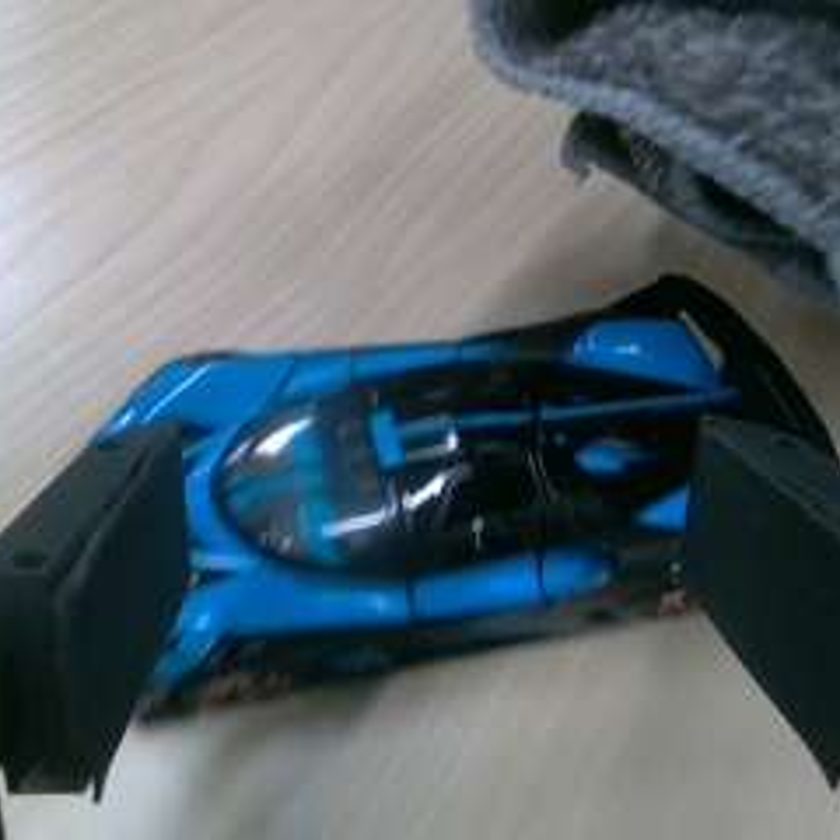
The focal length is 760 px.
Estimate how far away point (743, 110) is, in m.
0.118
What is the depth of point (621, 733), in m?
0.146
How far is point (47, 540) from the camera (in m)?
0.070
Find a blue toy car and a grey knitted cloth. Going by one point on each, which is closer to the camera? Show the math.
Blue toy car: pixel (439, 484), depth: about 13.8 cm
Grey knitted cloth: pixel (768, 110), depth: about 11.7 cm
Compare the depths: 11.7 < 13.8
Closer to the camera: grey knitted cloth
